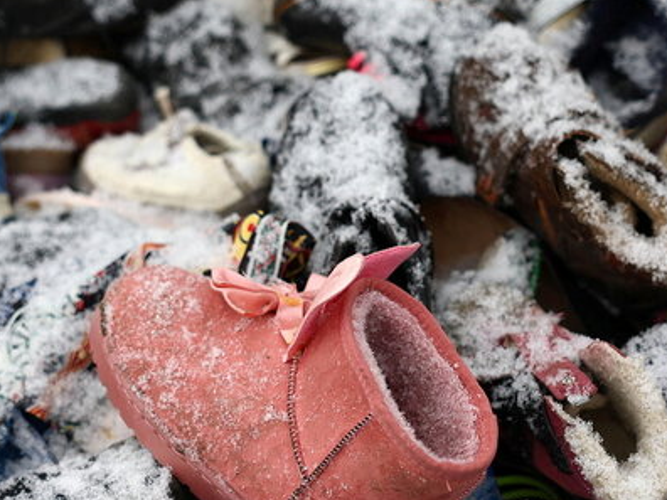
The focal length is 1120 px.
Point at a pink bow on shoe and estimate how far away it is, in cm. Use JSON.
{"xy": [309, 298], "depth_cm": 45.9}
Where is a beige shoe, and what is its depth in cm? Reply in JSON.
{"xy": [179, 167], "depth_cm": 63.1}
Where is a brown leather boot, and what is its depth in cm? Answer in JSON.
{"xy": [571, 170], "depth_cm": 52.9}
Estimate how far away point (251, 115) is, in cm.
68.6
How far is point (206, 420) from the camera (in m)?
0.461
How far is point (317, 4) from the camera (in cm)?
67.2
